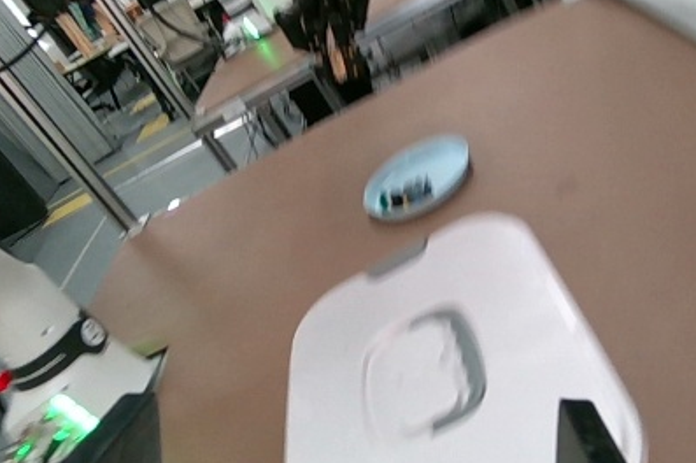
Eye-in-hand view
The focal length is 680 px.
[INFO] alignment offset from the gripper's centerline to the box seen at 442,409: right by 1 in, then down by 6 in
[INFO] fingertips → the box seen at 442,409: 13 in
